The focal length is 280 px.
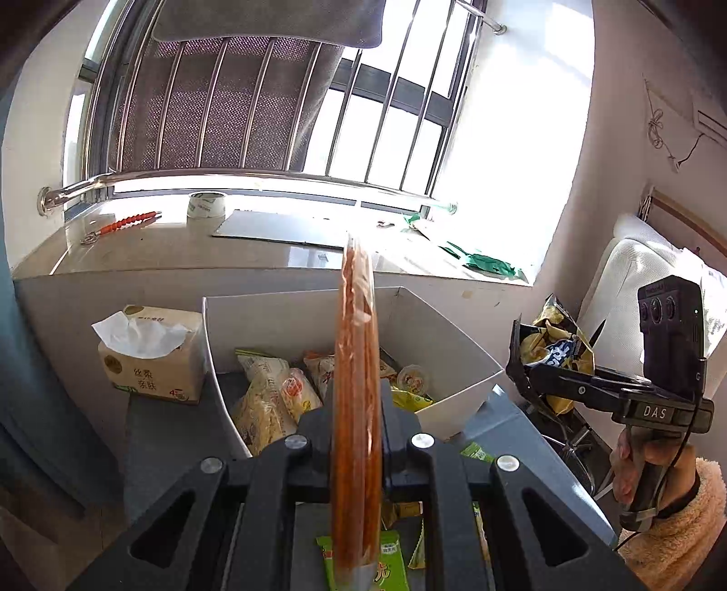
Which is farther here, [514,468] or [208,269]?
[208,269]

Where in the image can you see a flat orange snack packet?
(357, 328)

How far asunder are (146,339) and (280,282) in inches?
8.15

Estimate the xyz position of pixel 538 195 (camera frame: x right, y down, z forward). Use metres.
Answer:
(0.513, -0.339, 0.622)

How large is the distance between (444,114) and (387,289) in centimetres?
84.7

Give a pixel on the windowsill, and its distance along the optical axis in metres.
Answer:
(181, 250), 0.370 metres

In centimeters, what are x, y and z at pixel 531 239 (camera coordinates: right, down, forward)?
(49.5, -21.5, 66.7)

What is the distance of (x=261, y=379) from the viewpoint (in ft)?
0.921

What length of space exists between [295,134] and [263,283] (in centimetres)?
52.9

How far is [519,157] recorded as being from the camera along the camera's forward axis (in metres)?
0.652

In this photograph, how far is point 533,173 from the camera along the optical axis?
2.038ft

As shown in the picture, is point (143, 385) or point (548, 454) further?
point (548, 454)

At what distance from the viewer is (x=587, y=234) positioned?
0.660m

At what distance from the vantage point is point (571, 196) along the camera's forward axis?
0.538m

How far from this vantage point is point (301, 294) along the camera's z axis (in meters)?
0.337

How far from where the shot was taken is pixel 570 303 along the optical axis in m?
0.854

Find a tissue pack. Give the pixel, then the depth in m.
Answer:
(151, 355), 0.223 m

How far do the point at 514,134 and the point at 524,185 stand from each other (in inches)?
7.39

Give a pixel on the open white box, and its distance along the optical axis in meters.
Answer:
[282,318], 0.341 meters

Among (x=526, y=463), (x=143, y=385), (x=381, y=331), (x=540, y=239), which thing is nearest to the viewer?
(x=143, y=385)

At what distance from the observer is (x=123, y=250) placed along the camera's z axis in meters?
0.329

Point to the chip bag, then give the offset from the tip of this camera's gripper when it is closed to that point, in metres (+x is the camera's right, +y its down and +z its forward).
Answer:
[556,350], offset (0.136, -0.011, 0.025)
